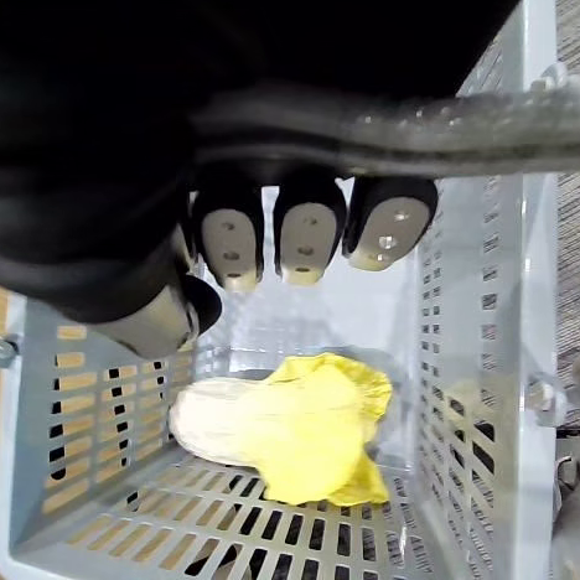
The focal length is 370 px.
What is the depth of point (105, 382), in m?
0.264
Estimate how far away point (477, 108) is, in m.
0.058
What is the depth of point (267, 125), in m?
0.063
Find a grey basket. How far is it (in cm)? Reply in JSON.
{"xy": [99, 498], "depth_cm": 25.6}
